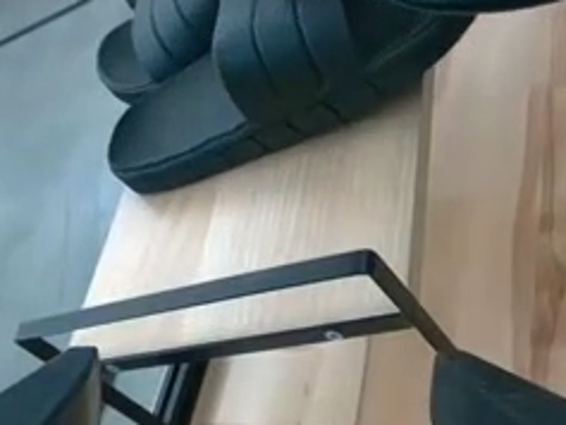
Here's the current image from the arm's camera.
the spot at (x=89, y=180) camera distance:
266cm
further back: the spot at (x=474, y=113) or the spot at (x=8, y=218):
the spot at (x=8, y=218)
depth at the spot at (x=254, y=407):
51cm
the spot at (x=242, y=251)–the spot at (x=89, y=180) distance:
238cm
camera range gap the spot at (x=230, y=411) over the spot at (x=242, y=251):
15cm
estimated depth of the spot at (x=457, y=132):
57cm
